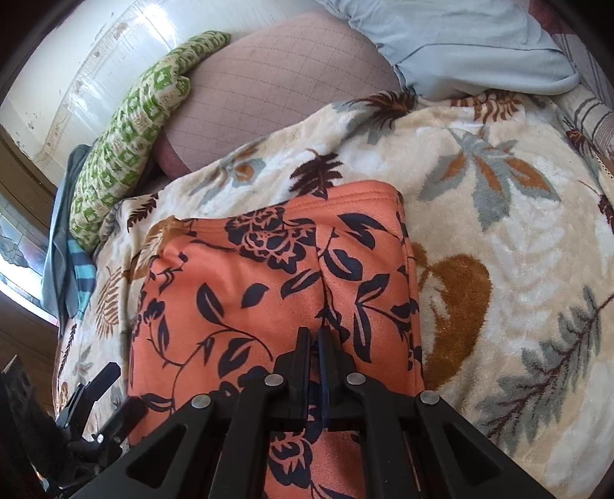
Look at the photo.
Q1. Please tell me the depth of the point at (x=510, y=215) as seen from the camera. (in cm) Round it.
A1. 14 cm from the camera.

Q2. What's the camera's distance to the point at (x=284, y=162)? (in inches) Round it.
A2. I'd say 11 in.

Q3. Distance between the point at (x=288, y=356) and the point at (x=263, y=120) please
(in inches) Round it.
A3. That's roughly 16 in.

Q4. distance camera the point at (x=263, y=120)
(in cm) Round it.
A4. About 35 cm.

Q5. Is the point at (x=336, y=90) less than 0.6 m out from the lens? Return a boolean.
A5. true

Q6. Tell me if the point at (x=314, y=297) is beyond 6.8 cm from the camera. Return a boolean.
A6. true

